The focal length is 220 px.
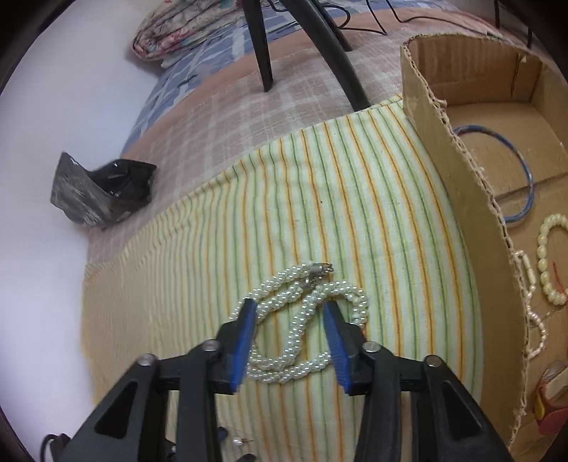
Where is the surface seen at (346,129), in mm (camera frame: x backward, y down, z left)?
(-140, -87, -44)

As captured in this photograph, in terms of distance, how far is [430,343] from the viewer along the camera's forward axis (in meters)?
0.090

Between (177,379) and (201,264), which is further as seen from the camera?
(201,264)

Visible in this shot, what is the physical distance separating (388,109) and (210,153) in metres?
0.175

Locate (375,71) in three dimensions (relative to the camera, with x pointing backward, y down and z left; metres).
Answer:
(-0.144, -0.167, -0.085)

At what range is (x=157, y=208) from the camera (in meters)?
0.229

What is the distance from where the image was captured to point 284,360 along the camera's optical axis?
12.0 centimetres

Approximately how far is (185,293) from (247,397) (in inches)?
3.97

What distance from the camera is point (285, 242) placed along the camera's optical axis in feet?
0.463

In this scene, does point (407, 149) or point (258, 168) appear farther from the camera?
point (258, 168)

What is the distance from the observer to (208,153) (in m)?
0.207

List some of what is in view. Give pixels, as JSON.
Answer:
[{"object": "pearl necklace", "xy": [301, 319]}]

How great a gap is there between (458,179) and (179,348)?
0.751 ft

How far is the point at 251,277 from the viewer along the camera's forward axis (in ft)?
0.483

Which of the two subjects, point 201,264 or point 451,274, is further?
point 201,264

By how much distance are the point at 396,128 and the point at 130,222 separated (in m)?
0.340

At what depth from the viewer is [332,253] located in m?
0.126

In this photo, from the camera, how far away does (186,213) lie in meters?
0.194
